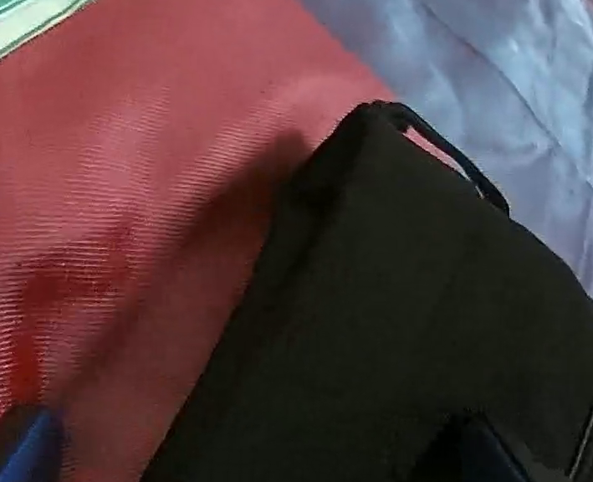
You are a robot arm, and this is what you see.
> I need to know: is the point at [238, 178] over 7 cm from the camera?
yes
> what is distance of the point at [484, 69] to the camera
~20.1 cm
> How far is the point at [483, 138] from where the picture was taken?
~18.2 cm
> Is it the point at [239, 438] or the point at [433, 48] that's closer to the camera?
the point at [239, 438]
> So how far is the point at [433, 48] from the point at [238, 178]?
~11.5 cm
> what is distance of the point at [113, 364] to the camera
~8.6 cm
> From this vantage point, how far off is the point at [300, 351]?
~8.4 cm
